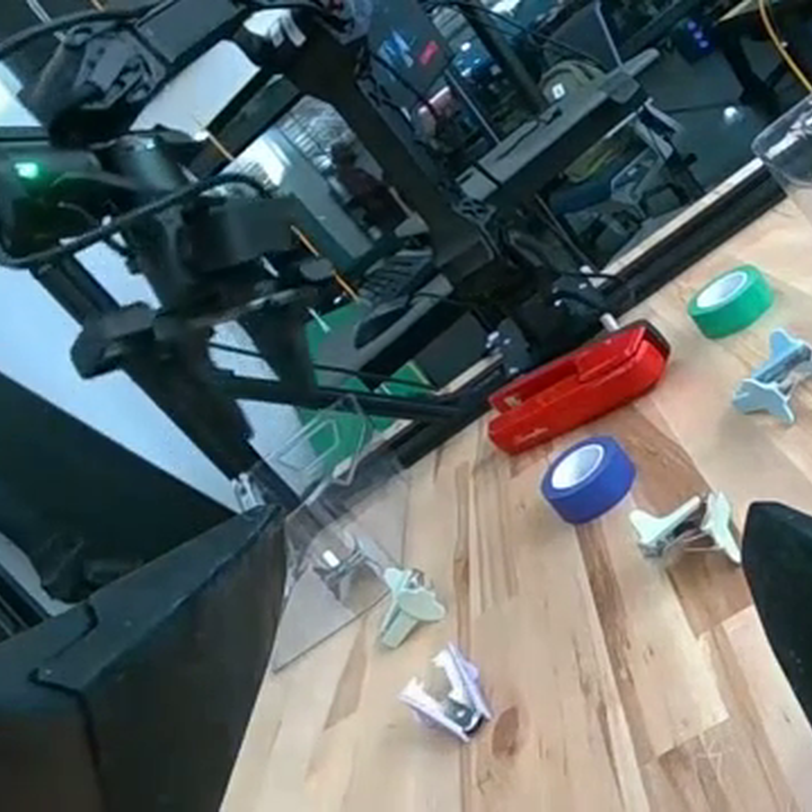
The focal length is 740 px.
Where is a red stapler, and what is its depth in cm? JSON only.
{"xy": [607, 373], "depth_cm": 57.9}
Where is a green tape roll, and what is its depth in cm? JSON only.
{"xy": [731, 301], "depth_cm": 55.0}
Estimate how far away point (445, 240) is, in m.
0.706
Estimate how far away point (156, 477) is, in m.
3.324
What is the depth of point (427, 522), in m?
0.658
